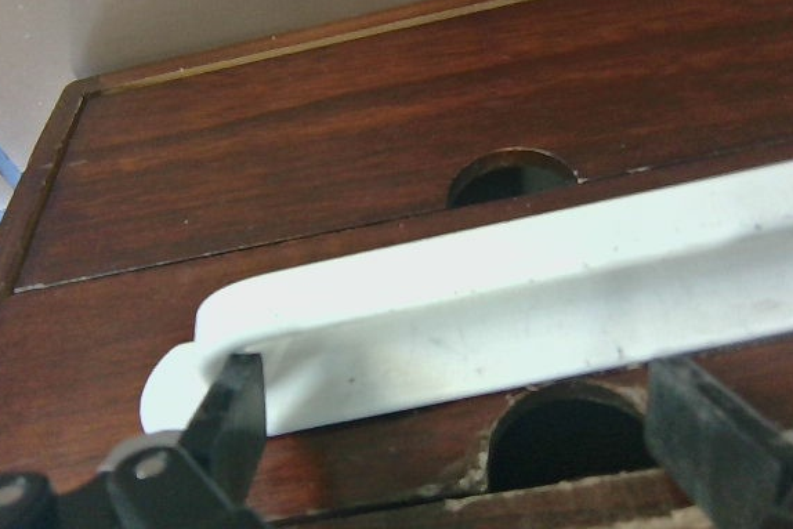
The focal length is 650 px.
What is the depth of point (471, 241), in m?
0.154
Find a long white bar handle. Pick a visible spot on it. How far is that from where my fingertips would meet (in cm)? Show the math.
Where the fingertips would meet: at (456, 352), depth: about 15.9 cm
Long white bar handle: at (511, 310), depth: about 14.1 cm
Forward = object depth - fingertip depth = 14.1 - 15.9 = -1.8 cm
Right of the fingertips: about 1.1 cm
Down from the fingertips: about -1.4 cm
Total distance = sqrt(forward^2 + right^2 + down^2) = sqrt((-1.8)^2 + 1.1^2 + (-1.4)^2) = 2.5 cm
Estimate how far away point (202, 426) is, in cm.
11.1
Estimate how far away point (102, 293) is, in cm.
19.3
